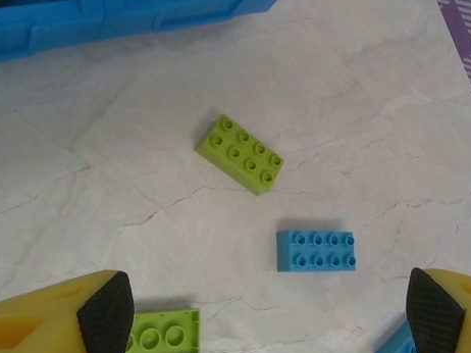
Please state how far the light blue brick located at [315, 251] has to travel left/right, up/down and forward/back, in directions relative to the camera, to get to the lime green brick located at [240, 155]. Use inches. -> Left by 2.3 inches, up by 3.0 inches and back by 0.4 inches
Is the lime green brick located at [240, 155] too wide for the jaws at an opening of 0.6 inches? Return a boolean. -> True
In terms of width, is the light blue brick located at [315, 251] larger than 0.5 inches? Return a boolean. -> True
